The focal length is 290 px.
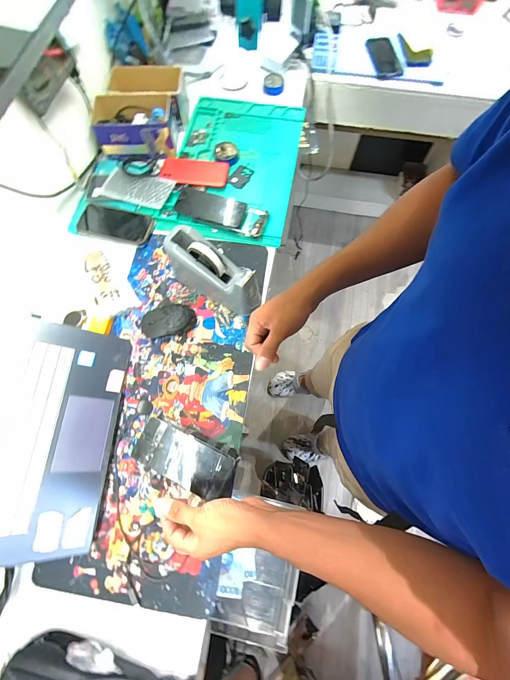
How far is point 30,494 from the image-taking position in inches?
17.46

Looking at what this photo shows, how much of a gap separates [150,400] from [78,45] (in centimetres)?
83.1

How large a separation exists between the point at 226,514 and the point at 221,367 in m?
0.277

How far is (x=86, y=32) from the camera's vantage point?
66.9 cm

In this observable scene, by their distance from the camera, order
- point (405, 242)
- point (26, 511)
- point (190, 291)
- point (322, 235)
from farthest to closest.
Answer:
point (322, 235) > point (190, 291) > point (26, 511) > point (405, 242)

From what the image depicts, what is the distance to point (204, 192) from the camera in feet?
2.327

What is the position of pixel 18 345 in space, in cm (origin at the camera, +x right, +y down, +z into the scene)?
(-37.7, 0.9, 47.0)

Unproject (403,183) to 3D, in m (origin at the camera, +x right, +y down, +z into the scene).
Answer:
(0.740, -0.777, 1.460)

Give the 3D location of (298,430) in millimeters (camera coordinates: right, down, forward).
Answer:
(184, 384, 1255)

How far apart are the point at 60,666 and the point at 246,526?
338 mm

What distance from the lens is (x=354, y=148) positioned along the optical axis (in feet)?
4.399

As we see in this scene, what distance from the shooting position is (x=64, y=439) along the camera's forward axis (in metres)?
0.486

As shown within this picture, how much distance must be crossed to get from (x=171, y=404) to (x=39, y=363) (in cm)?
22.5

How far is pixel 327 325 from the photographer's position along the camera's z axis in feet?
4.780

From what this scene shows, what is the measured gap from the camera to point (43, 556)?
432 millimetres

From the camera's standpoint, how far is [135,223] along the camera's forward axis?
0.936 m

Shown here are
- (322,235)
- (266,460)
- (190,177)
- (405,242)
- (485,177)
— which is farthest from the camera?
(322,235)

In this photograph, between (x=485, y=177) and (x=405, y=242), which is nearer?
(x=485, y=177)

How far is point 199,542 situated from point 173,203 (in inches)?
26.66

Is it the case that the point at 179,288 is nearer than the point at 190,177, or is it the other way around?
the point at 179,288

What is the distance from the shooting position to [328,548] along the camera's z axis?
0.317 m

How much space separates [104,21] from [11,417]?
900mm

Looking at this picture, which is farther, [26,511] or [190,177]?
[190,177]
